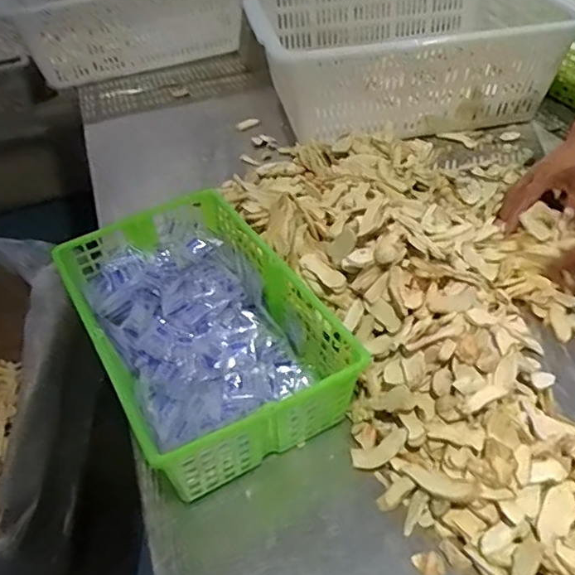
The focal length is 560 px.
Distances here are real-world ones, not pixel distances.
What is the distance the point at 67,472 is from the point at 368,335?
1.863 ft

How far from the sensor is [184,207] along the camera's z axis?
2.416ft

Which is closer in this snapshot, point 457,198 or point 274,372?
point 274,372

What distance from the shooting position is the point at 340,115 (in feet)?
3.162

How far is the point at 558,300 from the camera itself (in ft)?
2.245

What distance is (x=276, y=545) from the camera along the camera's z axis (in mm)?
510

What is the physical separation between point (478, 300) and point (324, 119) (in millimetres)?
505

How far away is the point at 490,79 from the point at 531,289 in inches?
17.37

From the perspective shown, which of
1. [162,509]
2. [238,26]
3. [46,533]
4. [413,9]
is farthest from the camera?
[238,26]

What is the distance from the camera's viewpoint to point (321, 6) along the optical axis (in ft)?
3.777

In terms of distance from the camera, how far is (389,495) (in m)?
0.524

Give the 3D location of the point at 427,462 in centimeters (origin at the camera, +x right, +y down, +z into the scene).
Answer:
(13.1, 16.3, 52.4)

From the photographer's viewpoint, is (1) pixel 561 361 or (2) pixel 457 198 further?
(2) pixel 457 198

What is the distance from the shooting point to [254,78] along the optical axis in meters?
1.255

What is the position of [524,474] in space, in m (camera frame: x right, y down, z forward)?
(0.202, 0.159, 0.480)

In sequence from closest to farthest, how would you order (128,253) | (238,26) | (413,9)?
(128,253), (413,9), (238,26)

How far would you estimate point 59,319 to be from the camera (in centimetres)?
92.2

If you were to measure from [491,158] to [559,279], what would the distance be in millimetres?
339

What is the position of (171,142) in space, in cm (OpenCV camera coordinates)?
(-23.9, -30.1, 115.7)

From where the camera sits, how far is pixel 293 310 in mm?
641

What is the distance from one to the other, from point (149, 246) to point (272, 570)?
42.8cm

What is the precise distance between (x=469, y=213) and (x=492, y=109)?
0.275 m

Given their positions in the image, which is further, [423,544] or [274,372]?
[274,372]
